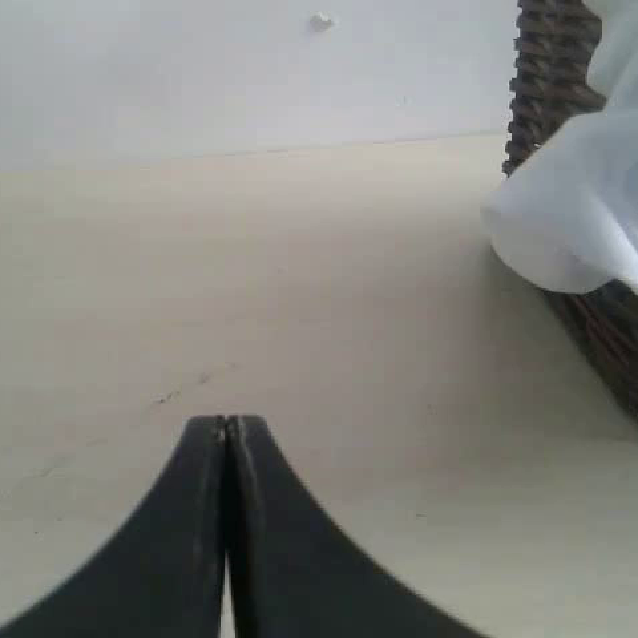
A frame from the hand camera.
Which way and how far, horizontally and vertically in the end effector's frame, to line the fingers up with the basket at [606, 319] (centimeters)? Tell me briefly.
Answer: The gripper should go 21.0 cm right and 7.1 cm down.
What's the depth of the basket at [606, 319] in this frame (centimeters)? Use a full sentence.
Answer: As far as I can tell, the basket at [606, 319] is 36.4 cm from the camera.
